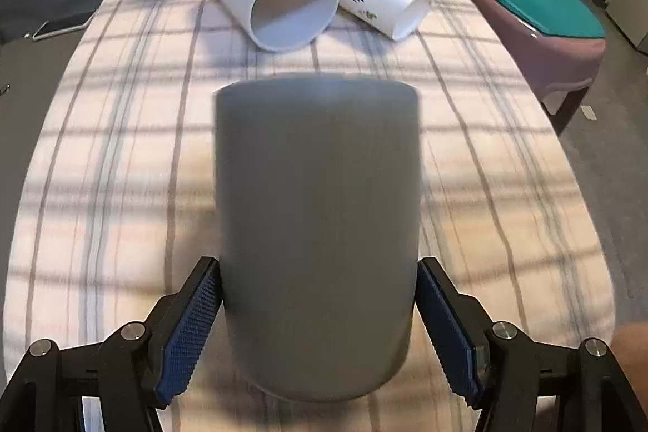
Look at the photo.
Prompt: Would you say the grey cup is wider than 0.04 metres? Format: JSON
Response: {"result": true}

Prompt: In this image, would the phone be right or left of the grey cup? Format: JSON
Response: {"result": "left"}

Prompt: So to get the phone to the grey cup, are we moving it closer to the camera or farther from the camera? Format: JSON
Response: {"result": "closer"}

